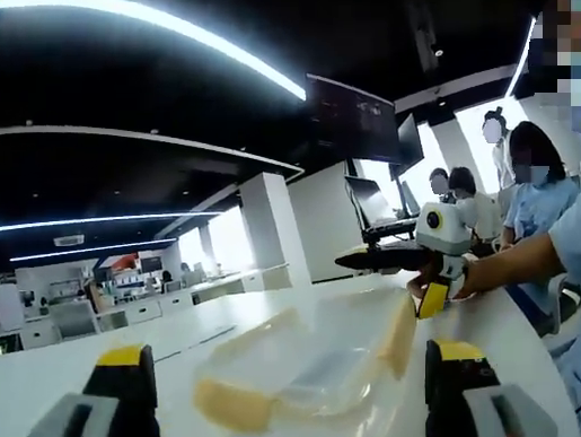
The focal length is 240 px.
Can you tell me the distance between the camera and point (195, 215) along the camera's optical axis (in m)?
5.60

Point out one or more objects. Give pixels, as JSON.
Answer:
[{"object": "white table", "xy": [89, 356]}, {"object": "clear plastic storage box", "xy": [309, 378]}]

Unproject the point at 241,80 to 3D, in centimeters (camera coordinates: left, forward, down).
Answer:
(57.4, 249.6, -167.7)

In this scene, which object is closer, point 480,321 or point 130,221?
point 480,321

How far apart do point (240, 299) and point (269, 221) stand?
355.8 centimetres

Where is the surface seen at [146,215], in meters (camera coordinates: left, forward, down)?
(3.296, 4.733, -0.133)

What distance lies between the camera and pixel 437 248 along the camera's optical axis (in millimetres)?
271

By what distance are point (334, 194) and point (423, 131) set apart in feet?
7.85

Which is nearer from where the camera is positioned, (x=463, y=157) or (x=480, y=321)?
(x=480, y=321)

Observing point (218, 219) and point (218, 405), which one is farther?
point (218, 219)

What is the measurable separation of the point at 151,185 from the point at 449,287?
461.5cm

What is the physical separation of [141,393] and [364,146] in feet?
3.58

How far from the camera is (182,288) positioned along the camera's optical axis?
3.91 m

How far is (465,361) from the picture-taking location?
5.9cm

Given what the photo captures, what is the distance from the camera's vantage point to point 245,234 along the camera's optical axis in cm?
519.4

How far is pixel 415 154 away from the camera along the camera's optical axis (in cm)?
145.2

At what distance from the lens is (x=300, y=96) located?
98.87 inches

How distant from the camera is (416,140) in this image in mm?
1403
